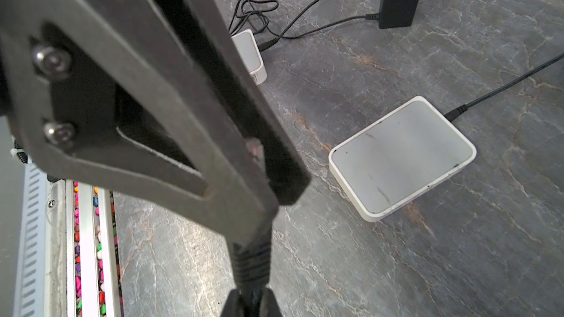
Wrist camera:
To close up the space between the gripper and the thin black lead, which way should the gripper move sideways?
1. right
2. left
1.
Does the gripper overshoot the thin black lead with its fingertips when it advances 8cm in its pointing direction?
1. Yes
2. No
2.
